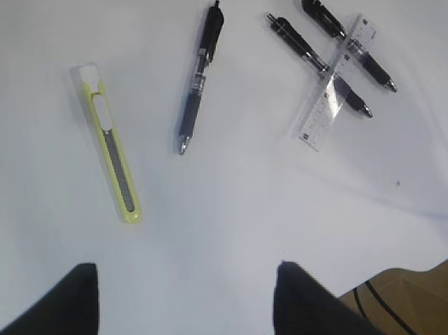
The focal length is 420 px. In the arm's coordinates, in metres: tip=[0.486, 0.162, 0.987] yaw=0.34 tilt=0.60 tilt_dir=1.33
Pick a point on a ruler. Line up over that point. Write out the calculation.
Ruler: at (317, 125)
Going straight down, the gripper lands at: (83, 255)
Error right in the image: about 0.219 m
Error up in the image: about 0.124 m
Image right, in the arm's axes = (cos(yaw), sin(yaw)) = (cos(0.34), sin(0.34)) = (0.943, 0.333)
Image up, in the arm's axes = (-sin(yaw), cos(yaw)) = (-0.333, 0.943)
Move = error right * image right + error up * image up = 0.219 * (0.943, 0.333) + 0.124 * (-0.333, 0.943) = (0.165, 0.190) m
Goal = tip + move = (0.486, 0.162) + (0.165, 0.190) = (0.651, 0.352) m
Distance to move = sqrt(0.165^2 + 0.190^2) = 0.252 m
Lined up to begin with (within 0.02 m)? 0.252 >= 0.02, so no
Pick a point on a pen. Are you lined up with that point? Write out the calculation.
Pen: at (214, 19)
Going straight down, the gripper lands at: (83, 255)
Error right in the image: about 0.105 m
Error up in the image: about 0.208 m
Image right, in the arm's axes = (cos(yaw), sin(yaw)) = (cos(0.34), sin(0.34)) = (0.943, 0.333)
Image up, in the arm's axes = (-sin(yaw), cos(yaw)) = (-0.333, 0.943)
Move = error right * image right + error up * image up = 0.105 * (0.943, 0.333) + 0.208 * (-0.333, 0.943) = (0.030, 0.231) m
Goal = tip + move = (0.486, 0.162) + (0.030, 0.231) = (0.516, 0.393) m
Distance to move = sqrt(0.030^2 + 0.231^2) = 0.233 m
Lined up (within 0.02 m)? 0.233 >= 0.02, so no
